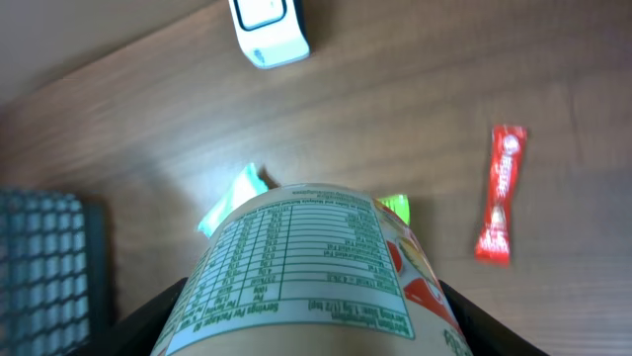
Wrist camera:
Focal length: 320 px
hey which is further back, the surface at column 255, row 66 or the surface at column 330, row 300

the surface at column 255, row 66

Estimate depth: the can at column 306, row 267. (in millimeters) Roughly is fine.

68 mm

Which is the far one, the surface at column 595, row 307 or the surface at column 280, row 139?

the surface at column 280, row 139

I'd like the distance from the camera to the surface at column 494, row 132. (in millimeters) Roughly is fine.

379 mm

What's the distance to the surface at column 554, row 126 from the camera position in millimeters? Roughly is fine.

360 mm

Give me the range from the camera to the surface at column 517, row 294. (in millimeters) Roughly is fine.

357 mm

